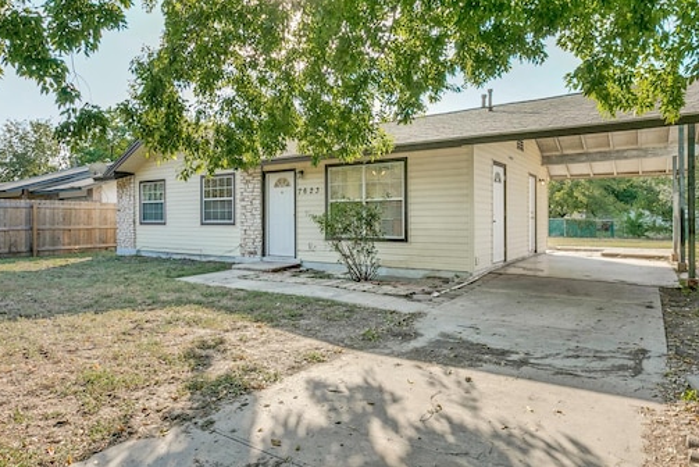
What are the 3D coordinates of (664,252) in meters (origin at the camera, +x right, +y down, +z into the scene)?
(10.28, 0.58, 15.11)

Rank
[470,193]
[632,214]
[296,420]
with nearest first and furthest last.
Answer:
[296,420] < [470,193] < [632,214]

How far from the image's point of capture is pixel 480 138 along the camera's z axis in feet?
25.7

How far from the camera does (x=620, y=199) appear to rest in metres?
33.2

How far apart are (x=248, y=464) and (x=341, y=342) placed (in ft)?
7.69

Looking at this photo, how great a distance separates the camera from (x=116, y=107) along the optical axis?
581 cm

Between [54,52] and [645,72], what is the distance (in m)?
6.65

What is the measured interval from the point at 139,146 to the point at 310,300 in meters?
8.47

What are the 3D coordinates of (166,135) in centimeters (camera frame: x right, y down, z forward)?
(-267, -143, 624)

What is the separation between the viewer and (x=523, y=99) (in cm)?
1159

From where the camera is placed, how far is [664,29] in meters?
5.09

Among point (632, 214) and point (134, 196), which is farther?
point (632, 214)

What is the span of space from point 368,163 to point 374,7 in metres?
4.41

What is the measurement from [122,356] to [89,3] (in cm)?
363

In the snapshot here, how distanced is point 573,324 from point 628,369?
1558 mm

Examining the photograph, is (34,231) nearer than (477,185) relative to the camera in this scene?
No

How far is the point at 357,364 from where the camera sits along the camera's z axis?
13.3 ft

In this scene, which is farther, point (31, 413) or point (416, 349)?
point (416, 349)

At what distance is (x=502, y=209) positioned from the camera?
10294 millimetres

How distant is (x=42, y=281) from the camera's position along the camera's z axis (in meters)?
8.55

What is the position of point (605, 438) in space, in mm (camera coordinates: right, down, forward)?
(1507, 1208, 2775)

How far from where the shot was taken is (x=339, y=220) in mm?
8531

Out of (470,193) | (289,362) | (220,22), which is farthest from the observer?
(470,193)
